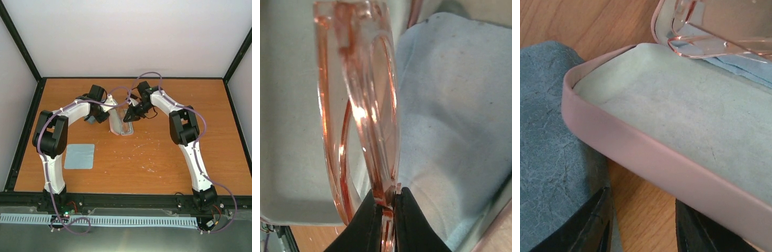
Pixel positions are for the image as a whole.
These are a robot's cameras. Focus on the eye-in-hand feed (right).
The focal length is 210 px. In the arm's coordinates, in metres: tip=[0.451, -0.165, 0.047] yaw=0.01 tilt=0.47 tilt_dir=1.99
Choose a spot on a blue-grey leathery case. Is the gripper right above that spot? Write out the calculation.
Blue-grey leathery case: at (524, 155)
Going straight down, the gripper lands at: (655, 179)
Gap right in the image: about -0.062 m
Gap up in the image: about 0.019 m
Image right, in the arm's axes = (cos(yaw), sin(yaw)) = (cos(0.01), sin(0.01)) = (1.000, 0.010)
Image up, in the arm's axes = (-sin(yaw), cos(yaw)) = (-0.010, 1.000)
Move = gap right * image right + gap up * image up = -0.062 * (1.000, 0.010) + 0.019 * (-0.010, 1.000) = (-0.062, 0.018) m
Target = tip + move = (0.451, -0.165) + (-0.062, 0.018) = (0.389, -0.147) m
Length of the move = sqrt((-0.062)^2 + 0.018^2) = 0.065 m
Lined up (within 0.02 m)? 0.065 >= 0.02, so no
